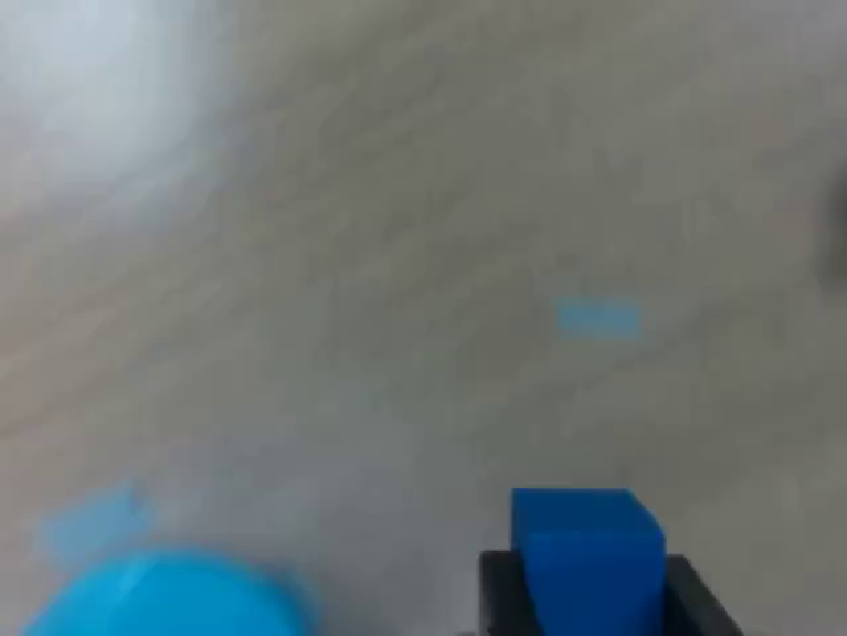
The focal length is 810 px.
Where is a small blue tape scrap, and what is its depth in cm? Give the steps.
Position in the image: (113, 516)
Endpoints: (44, 551), (143, 501)
Size in pixels = √((143 − 44)² + (551 − 501)²) = 111 px
True size ≈ 3.4 cm
Depth = focal length × true size ÷ size in pixels = 810 × 3.4 ÷ 111 = 24.8 cm
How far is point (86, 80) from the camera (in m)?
0.21
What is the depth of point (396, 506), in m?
0.24
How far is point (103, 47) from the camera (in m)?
0.21
